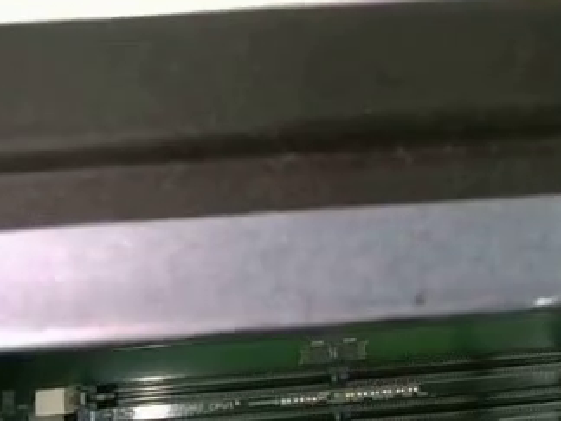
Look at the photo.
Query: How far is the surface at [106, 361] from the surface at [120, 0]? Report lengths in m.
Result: The distance is about 0.119 m.
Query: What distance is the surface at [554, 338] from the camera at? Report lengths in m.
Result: Roughly 0.180 m.
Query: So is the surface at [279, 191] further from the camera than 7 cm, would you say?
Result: No.
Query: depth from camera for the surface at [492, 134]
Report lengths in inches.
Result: It's about 1.6 in away.
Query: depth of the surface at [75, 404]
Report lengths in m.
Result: About 0.174 m.
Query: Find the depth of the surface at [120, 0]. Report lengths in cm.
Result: Its depth is about 23.6 cm.
